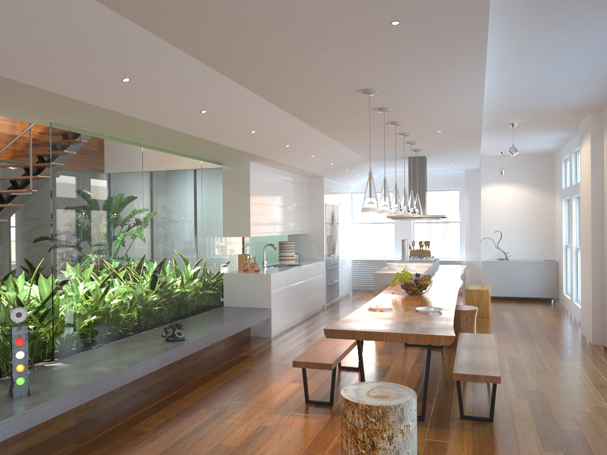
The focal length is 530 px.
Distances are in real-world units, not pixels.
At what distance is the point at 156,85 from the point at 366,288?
856 centimetres

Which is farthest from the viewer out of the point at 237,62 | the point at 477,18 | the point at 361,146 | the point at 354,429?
the point at 361,146

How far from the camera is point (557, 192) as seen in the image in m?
9.52

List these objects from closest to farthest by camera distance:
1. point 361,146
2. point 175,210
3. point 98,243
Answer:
point 98,243 → point 175,210 → point 361,146

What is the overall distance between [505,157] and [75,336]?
8.43 m

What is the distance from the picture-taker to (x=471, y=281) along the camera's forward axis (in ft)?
35.2

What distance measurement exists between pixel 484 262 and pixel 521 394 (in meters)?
5.71

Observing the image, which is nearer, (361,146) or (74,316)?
(74,316)

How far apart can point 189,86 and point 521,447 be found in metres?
3.31

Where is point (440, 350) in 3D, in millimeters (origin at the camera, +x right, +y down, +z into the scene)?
(1544, 1390, 5940)

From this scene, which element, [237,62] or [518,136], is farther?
[518,136]

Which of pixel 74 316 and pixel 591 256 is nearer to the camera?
pixel 74 316

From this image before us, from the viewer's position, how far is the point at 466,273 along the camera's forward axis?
10.8 metres

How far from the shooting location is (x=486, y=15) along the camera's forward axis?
2750mm

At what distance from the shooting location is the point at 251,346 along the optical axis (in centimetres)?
621

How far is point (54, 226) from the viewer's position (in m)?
4.17

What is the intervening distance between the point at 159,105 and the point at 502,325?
5.64 metres

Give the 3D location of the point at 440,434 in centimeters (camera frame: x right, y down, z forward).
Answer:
(93, 141, 357)

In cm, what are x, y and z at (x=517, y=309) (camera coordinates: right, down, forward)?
(354, 136, 868)

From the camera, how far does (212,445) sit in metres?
3.44

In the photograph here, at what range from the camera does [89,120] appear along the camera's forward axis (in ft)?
13.5

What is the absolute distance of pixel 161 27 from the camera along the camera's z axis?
288 cm

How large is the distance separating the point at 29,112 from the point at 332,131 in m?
3.30
